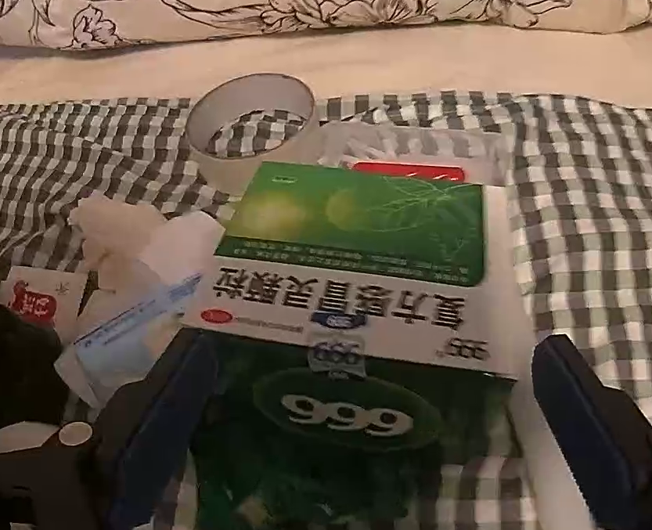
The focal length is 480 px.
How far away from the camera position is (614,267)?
215 mm

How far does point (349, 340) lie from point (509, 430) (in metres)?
0.109

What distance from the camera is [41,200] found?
11.28 inches

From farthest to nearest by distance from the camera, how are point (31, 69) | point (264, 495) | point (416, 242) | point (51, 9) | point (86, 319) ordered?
1. point (31, 69)
2. point (51, 9)
3. point (86, 319)
4. point (264, 495)
5. point (416, 242)

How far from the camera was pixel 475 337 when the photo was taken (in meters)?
0.121

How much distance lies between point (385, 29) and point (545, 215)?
0.227m

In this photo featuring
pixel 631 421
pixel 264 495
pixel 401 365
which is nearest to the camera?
pixel 631 421

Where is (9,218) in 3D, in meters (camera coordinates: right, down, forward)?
(-0.223, -0.025, 0.284)

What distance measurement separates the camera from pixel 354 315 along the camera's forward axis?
0.127 metres

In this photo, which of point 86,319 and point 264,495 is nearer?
point 264,495

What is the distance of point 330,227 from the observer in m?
0.149

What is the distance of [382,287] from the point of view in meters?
0.133

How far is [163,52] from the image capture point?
38.1 cm

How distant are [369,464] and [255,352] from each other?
77mm

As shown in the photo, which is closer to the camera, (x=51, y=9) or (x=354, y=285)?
(x=354, y=285)

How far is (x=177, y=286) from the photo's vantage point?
7.25 inches

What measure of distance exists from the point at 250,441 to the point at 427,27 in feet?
1.127

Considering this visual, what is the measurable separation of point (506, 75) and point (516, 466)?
0.272 metres

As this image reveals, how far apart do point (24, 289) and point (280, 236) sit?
0.193 meters

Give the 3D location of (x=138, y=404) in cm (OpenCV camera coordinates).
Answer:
(-3.4, 2.6, 8.0)

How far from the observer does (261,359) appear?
0.132m

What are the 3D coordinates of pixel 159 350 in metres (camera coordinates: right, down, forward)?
(-0.059, 0.031, 0.163)

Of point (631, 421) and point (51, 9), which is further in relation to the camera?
point (51, 9)
